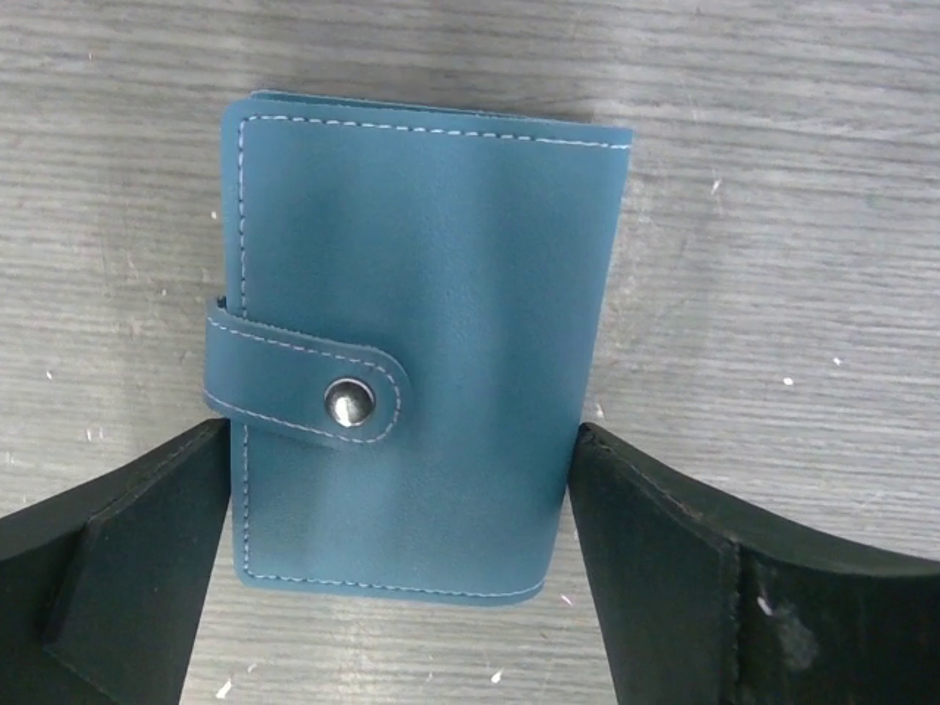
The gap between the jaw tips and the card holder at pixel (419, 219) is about 56 mm.
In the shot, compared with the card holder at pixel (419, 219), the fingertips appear lower.
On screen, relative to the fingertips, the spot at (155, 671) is lower.
